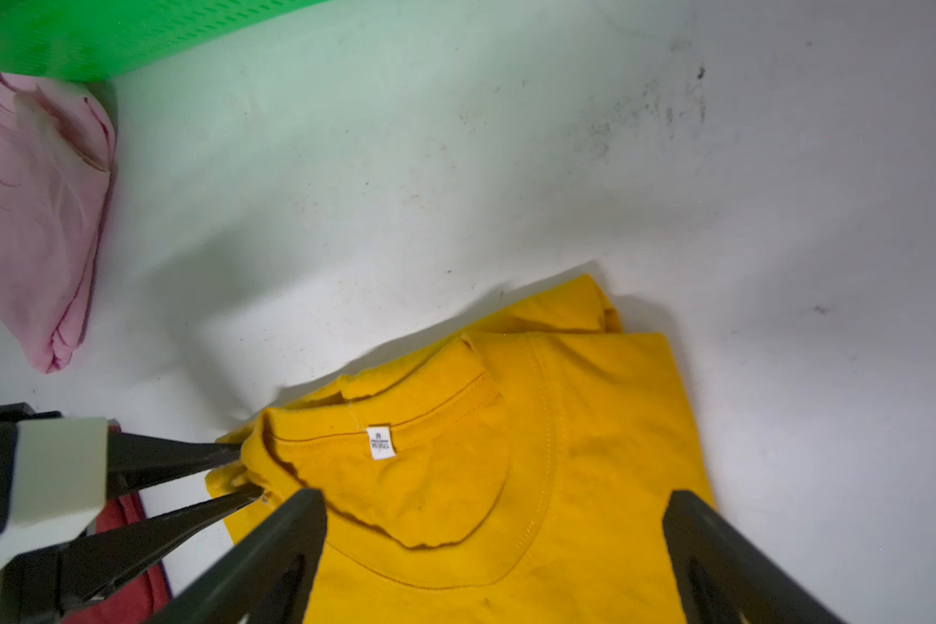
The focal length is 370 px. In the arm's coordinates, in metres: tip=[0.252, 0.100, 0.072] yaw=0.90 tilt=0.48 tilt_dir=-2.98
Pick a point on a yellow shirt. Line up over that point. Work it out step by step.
Yellow shirt: at (582, 429)
Spot straight below the gripper: (539, 412)
Offset right in the image ≈ 0.017 m
Offset up in the image ≈ -0.004 m
Image right, in the arm's axes = (cos(yaw), sin(yaw)) = (cos(0.90), sin(0.90)) = (0.622, 0.783)
Image up, in the arm's axes = (-sin(yaw), cos(yaw)) = (-0.783, 0.622)
Move = offset right * image right + offset up * image up = 0.017 * (0.622, 0.783) + (-0.004) * (-0.783, 0.622) = (0.014, 0.011) m
Target = tip + move = (0.252, 0.100) + (0.014, 0.011) = (0.266, 0.111) m
Length of the move = sqrt(0.014^2 + 0.011^2) = 0.018 m
Lined up already (within 0.02 m)? 0.018 < 0.02, so yes
